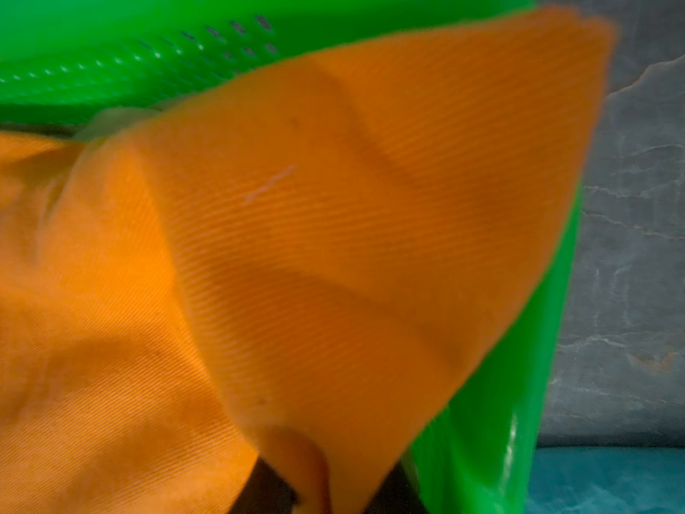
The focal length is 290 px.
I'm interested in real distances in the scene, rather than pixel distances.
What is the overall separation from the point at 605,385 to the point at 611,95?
0.457 ft

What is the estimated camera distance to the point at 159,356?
0.375 feet

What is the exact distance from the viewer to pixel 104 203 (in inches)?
3.44

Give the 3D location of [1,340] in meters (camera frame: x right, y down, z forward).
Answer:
(-0.154, 0.035, 0.118)

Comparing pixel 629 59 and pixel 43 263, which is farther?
pixel 629 59

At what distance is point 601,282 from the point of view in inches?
6.04

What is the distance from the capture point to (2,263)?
10.9 centimetres

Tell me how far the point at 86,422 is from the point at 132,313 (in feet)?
0.15

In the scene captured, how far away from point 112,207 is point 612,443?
0.905 ft

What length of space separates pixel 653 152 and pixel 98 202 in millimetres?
219

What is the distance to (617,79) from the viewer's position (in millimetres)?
127

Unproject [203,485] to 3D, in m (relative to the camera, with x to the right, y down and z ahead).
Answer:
(-0.056, 0.085, 0.112)

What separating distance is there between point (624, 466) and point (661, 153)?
16.2 centimetres

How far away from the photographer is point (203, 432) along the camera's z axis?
112mm

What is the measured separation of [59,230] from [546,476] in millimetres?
278

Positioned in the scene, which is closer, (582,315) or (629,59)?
(629,59)

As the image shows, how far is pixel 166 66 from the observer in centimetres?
9.7

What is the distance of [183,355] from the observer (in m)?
0.12

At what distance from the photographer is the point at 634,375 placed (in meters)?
0.17

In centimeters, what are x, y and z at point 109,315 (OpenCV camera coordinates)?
(-9.7, 2.3, 11.2)

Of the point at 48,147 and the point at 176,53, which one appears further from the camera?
the point at 48,147

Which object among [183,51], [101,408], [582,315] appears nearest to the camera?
[183,51]

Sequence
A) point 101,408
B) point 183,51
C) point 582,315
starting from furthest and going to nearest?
point 582,315 > point 101,408 > point 183,51
